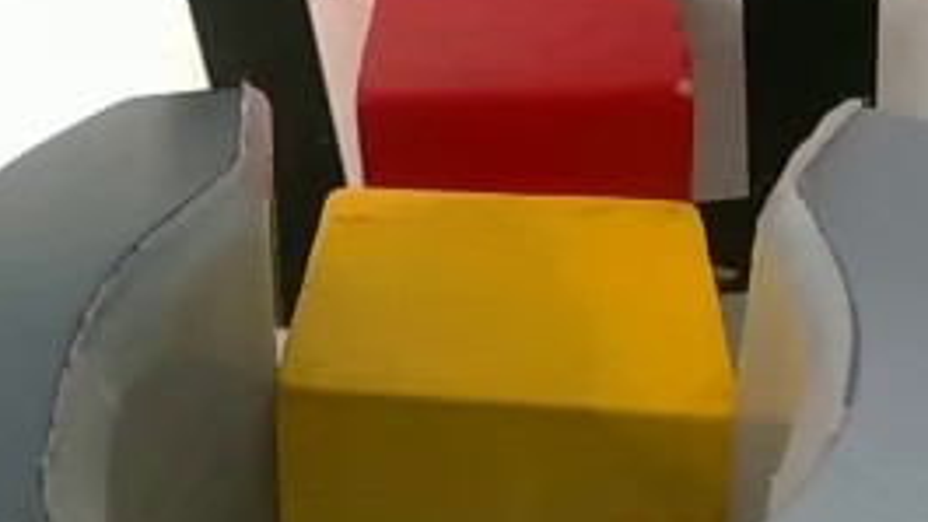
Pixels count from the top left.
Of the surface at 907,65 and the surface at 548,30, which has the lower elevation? surface at 907,65
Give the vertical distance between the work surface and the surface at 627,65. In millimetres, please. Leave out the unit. 34
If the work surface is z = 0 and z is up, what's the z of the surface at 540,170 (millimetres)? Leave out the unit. 40
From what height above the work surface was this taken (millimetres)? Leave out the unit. 186
